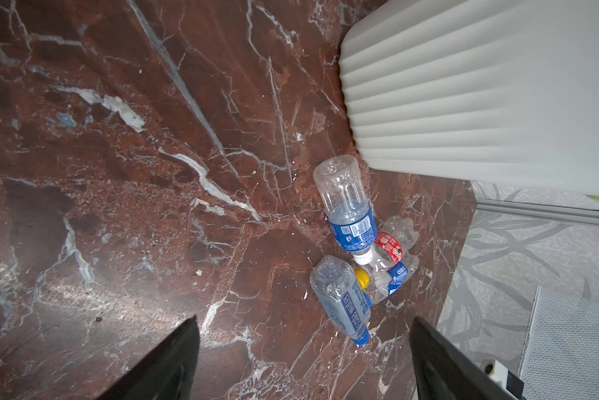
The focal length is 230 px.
Input: In the camera frame (x right, y up, z forward), what are the coordinates of the blue-labelled bottle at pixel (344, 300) if the origin is placed at the point where the gripper's fingertips meet? Use cm.
Output: 5.7, -7.6, 22.1
